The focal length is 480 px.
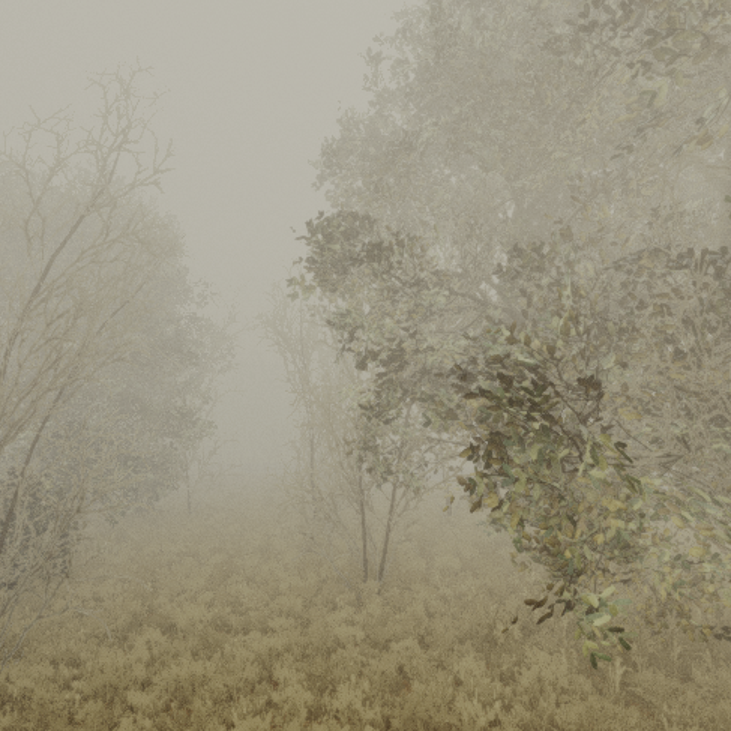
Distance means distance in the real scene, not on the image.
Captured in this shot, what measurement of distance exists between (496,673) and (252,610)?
525cm

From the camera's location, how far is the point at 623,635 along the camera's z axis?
4.85 meters

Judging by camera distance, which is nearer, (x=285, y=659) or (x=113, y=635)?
(x=285, y=659)

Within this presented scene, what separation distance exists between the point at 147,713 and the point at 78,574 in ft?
24.8

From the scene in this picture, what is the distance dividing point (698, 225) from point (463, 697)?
28.6 ft

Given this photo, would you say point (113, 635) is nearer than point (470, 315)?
Yes

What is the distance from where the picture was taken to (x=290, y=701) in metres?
6.24

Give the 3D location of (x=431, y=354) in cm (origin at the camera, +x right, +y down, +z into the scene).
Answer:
(122, -19, 905)

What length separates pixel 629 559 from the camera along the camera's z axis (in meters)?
6.98

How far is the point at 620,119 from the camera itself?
22.6ft

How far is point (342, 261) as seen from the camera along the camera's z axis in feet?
30.6

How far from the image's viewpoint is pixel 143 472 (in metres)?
20.4

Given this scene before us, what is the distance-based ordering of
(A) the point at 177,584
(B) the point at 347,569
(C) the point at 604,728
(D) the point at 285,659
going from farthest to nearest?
(A) the point at 177,584, (B) the point at 347,569, (D) the point at 285,659, (C) the point at 604,728

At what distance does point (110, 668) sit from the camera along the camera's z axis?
7.09 metres

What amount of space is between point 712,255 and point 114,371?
1891 cm

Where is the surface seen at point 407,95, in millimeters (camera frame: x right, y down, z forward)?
(882, -5819, 10484)

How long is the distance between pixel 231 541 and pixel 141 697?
10.0 metres

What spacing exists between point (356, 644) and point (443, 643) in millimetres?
1857

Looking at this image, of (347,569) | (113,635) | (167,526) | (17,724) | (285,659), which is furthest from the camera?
(167,526)

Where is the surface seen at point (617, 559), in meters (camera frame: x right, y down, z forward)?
(3.39, 2.62, 6.58)

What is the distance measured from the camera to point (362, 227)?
30.4ft

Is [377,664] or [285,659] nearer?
[377,664]

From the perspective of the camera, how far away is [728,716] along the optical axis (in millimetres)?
5447
